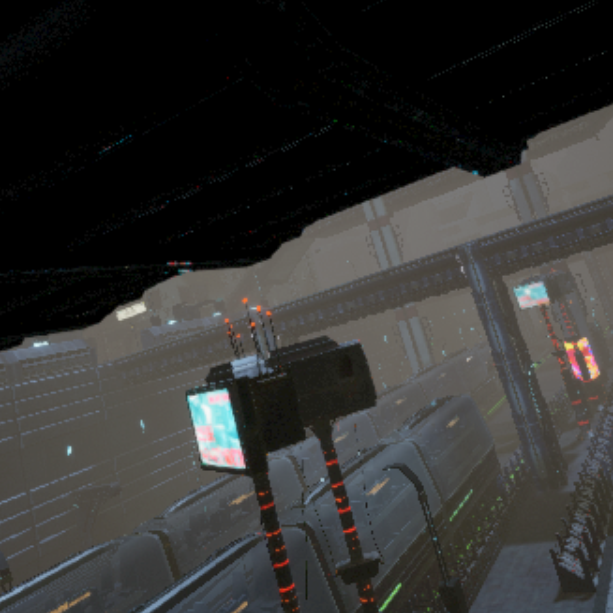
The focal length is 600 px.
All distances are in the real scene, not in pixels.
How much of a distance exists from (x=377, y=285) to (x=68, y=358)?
72.6 feet

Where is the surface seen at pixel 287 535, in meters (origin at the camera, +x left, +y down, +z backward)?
(0.47, 6.29, -18.45)

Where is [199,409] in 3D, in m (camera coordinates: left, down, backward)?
(1.99, 1.84, -11.94)

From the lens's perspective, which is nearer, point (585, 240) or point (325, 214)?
point (325, 214)

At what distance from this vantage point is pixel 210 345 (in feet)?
129

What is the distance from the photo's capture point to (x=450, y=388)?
167 ft

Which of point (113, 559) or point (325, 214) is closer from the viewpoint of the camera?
point (325, 214)

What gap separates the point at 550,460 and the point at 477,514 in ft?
17.9

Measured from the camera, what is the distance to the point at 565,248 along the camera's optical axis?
27.9 m

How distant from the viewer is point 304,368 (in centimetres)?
1325

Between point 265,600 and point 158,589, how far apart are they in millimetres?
5912

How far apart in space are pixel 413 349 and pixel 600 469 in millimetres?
31302

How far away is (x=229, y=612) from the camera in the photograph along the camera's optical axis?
49.2 feet

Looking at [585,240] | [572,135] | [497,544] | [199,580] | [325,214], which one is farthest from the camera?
[572,135]

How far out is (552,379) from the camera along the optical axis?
6447cm

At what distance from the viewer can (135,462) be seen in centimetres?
4380

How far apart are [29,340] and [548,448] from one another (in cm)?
4075

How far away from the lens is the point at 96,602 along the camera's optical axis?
2050cm

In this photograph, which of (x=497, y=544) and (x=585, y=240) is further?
(x=585, y=240)

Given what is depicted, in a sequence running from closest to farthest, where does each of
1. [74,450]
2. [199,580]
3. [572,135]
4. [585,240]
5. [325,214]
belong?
[325,214] < [199,580] < [585,240] < [74,450] < [572,135]

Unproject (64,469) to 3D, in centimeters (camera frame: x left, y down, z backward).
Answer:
(1464, 951, -3951)

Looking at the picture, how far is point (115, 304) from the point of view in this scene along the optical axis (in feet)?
13.0

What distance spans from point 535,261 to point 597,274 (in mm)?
49579
